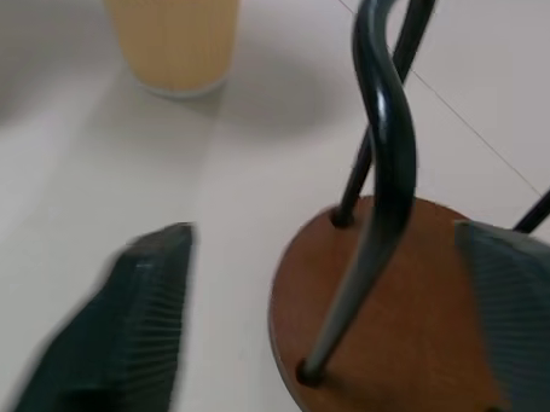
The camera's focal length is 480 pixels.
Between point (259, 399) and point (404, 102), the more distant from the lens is point (259, 399).
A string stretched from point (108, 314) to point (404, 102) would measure 5.4 cm.
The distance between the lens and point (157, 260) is 7.8 cm.
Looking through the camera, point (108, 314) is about 6.8 cm away.
